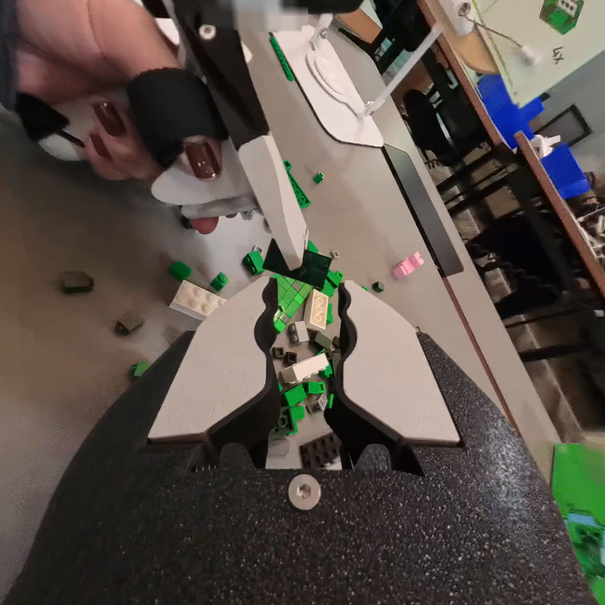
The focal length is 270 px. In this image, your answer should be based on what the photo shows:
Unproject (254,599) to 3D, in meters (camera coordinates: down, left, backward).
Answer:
(0.041, 0.007, -0.038)

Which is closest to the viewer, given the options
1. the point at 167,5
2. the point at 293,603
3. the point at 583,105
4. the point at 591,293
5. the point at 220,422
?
the point at 293,603

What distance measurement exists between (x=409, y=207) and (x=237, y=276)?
0.369m

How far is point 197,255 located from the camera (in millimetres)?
189

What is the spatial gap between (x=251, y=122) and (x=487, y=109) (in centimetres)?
185.2

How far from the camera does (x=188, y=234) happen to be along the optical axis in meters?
0.190

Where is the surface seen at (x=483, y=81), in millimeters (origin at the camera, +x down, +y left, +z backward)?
(-1215, -1000, -1490)

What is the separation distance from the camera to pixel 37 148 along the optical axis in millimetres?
154

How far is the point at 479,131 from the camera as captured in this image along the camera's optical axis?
142.6 centimetres

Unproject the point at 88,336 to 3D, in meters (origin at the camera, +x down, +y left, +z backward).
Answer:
(0.017, 0.106, -0.138)

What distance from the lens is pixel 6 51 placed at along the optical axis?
10.6 cm

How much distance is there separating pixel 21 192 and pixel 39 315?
0.067 m

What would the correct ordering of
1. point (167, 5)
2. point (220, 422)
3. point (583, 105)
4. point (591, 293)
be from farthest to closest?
point (583, 105), point (591, 293), point (167, 5), point (220, 422)

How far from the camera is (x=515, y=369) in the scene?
18.83 inches

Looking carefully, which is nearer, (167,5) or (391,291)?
(167,5)

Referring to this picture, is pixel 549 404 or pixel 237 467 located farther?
pixel 549 404

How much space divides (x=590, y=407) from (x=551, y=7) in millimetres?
4282

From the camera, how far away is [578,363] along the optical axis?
310.0 centimetres

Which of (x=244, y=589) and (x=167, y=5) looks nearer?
(x=244, y=589)

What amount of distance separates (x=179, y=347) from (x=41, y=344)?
0.090 metres

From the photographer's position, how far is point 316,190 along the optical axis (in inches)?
11.91

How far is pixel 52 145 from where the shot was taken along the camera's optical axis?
13.7 centimetres

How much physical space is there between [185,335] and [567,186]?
1.891m
